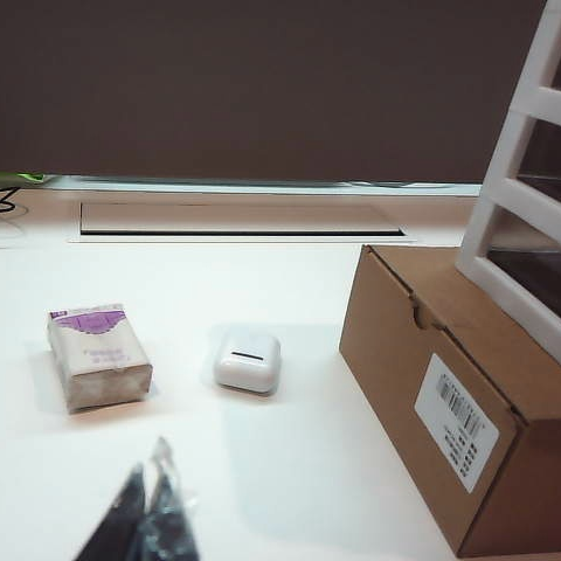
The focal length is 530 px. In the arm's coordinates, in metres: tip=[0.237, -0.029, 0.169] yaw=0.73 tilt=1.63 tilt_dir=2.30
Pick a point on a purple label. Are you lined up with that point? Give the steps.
Purple label: at (92, 321)
Where the gripper would land if it went straight down: below the image
Offset right in the image ≈ -0.061 m
Offset up in the image ≈ 0.244 m
Image right, in the arm's axes = (cos(yaw), sin(yaw)) = (cos(0.73), sin(0.73)) = (0.745, 0.667)
Image up, in the arm's axes = (-sin(yaw), cos(yaw)) = (-0.667, 0.745)
Move = offset right * image right + offset up * image up = -0.061 * (0.745, 0.667) + 0.244 * (-0.667, 0.745) = (-0.208, 0.141) m
Target = tip + move = (0.237, -0.029) + (-0.208, 0.141) = (0.029, 0.112) m
Length of the move = sqrt((-0.208)^2 + 0.141^2) = 0.251 m
Lined up (within 0.02 m)? 0.251 >= 0.02, so no
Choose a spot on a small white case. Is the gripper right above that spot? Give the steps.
Small white case: at (248, 361)
Where the gripper would land if it went straight down: below the image
Offset right in the image ≈ 0.044 m
Offset up in the image ≈ 0.221 m
Image right, in the arm's axes = (cos(yaw), sin(yaw)) = (cos(0.73), sin(0.73)) = (0.745, 0.667)
Image up, in the arm's axes = (-sin(yaw), cos(yaw)) = (-0.667, 0.745)
Move = offset right * image right + offset up * image up = 0.044 * (0.745, 0.667) + 0.221 * (-0.667, 0.745) = (-0.115, 0.194) m
Target = tip + move = (0.237, -0.029) + (-0.115, 0.194) = (0.122, 0.165) m
Length of the move = sqrt((-0.115)^2 + 0.194^2) = 0.226 m
Lined up (within 0.02 m)? 0.226 >= 0.02, so no
